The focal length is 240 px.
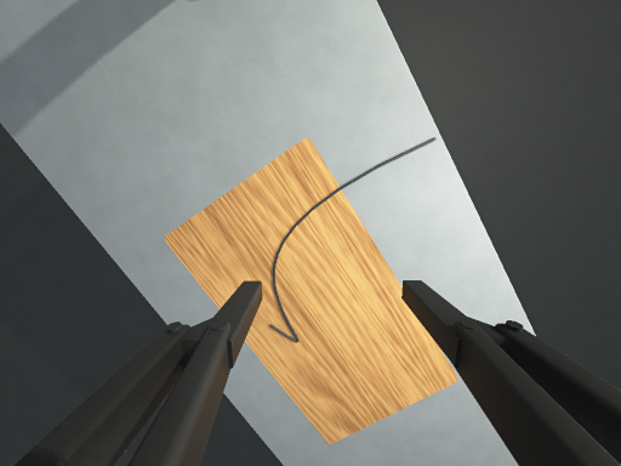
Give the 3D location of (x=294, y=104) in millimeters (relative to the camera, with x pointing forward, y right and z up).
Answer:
(332, -23, 176)

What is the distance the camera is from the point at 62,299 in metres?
1.370

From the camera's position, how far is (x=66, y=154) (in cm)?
35.0

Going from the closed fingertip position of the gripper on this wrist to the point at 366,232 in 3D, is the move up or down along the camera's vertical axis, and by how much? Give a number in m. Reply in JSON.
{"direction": "up", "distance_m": 0.031}

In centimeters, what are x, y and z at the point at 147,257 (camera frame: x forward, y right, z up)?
(38.3, -25.9, -3.9)

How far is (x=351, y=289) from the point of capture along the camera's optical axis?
0.390 metres

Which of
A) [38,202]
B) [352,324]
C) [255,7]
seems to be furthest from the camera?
[38,202]

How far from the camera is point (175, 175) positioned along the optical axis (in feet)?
1.162

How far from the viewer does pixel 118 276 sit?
133.5cm

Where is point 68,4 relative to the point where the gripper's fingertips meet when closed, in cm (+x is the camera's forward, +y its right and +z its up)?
(18.2, -32.1, 32.3)

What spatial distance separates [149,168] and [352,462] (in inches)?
25.10

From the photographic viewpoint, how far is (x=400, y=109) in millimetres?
331

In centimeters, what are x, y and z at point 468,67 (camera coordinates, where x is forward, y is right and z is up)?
(109.3, 71.7, 75.0)

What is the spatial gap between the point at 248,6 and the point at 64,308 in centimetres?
185.6

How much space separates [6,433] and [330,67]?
9.331 feet

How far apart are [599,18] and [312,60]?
1.607 m

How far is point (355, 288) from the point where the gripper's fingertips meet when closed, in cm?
27.6

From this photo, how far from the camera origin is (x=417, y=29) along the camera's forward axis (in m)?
1.063

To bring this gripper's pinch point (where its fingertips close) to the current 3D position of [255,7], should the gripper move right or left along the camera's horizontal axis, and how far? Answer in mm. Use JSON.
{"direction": "left", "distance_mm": 82}

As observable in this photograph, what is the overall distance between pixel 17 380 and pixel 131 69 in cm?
226.5

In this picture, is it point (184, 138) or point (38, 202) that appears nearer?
point (184, 138)

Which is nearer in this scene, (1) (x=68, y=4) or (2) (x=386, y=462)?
(1) (x=68, y=4)

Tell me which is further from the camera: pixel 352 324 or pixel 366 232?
pixel 352 324

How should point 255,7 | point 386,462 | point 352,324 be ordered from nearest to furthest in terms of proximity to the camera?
point 255,7
point 352,324
point 386,462

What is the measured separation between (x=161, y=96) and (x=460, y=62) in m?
1.299

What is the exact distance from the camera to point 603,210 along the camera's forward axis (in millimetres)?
1224

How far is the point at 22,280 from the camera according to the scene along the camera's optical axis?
134.9cm
